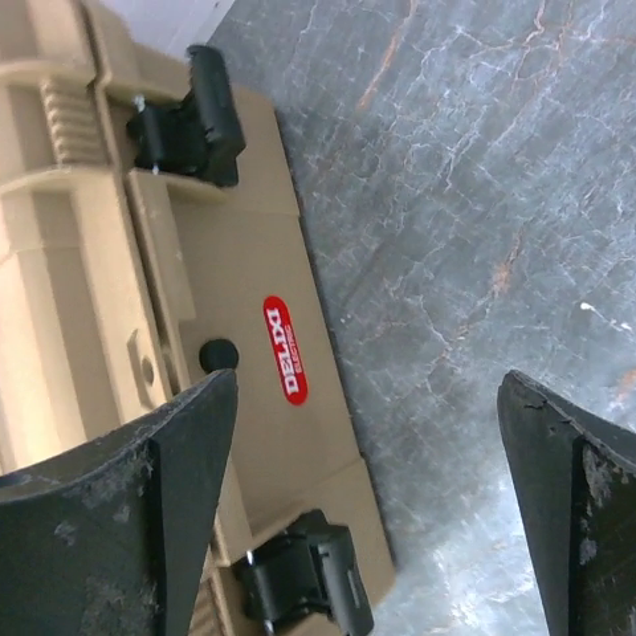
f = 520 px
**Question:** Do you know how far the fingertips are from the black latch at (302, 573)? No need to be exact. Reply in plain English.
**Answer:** Distance from the fingertips to the black latch at (302, 573): 195 mm.

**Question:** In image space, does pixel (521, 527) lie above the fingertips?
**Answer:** No.

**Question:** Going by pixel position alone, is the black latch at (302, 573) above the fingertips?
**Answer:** No.

